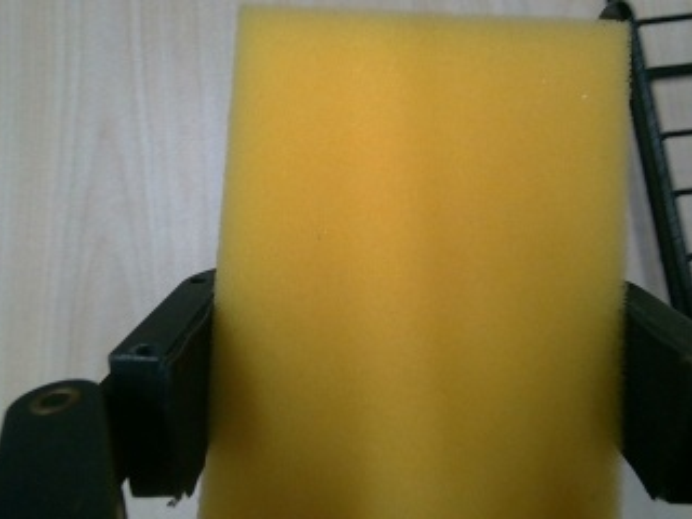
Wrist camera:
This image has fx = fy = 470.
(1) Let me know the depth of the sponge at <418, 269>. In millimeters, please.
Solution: Approx. 74 mm.
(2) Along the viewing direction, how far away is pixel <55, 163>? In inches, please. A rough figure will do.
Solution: Approx. 7 in.
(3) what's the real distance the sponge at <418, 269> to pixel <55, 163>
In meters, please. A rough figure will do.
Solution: Approx. 0.16 m.
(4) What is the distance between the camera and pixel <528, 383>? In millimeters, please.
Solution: Approx. 74 mm.
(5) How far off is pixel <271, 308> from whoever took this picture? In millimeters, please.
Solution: Approx. 75 mm.
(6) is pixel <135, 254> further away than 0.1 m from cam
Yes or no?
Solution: Yes.
